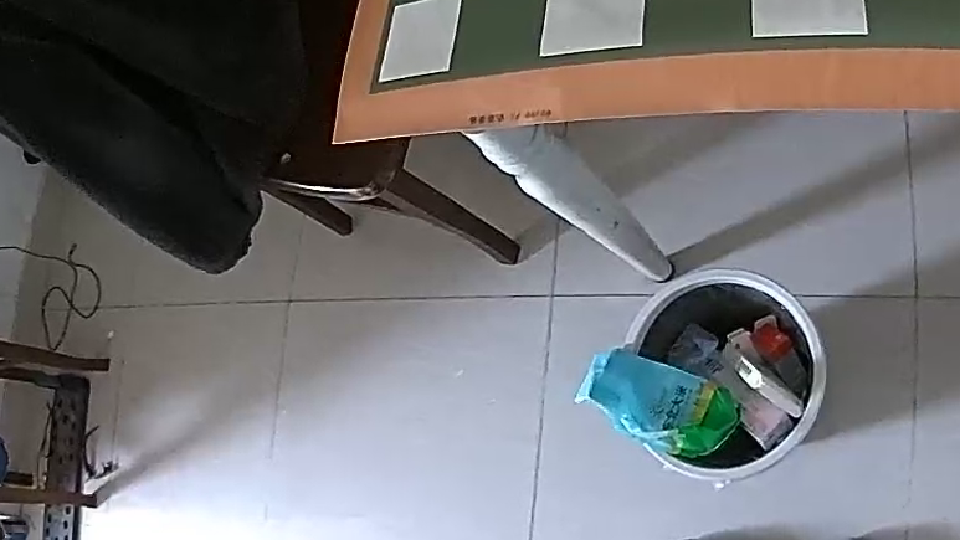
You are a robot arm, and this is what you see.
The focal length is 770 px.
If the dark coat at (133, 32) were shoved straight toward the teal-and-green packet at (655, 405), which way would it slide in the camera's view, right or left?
right
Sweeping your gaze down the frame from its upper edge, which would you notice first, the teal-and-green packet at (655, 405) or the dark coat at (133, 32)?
the dark coat
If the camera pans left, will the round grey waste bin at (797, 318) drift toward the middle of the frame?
no
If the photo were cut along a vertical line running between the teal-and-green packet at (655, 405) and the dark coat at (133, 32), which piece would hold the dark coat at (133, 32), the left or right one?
left
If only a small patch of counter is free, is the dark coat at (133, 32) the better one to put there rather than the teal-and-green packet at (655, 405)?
no
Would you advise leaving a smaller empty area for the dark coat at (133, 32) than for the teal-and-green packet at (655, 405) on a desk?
no
